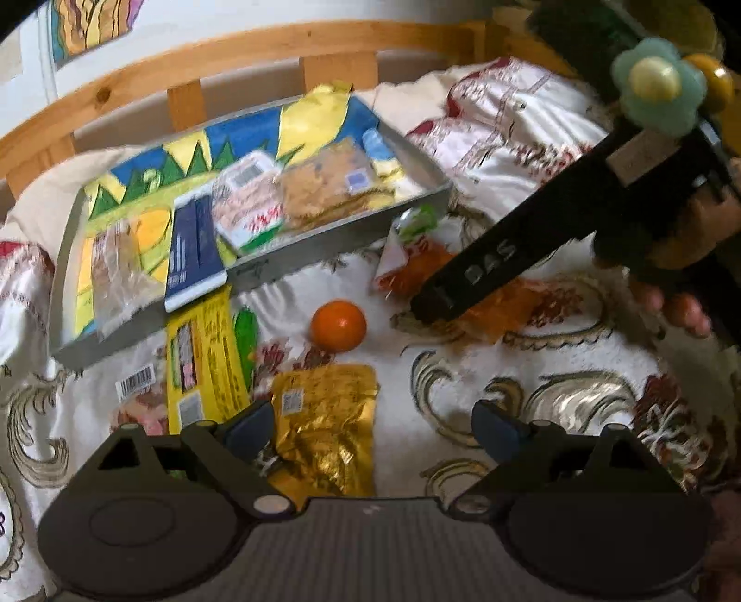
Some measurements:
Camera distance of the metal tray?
~24.6 centimeters

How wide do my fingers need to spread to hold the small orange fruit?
~3.4 centimeters

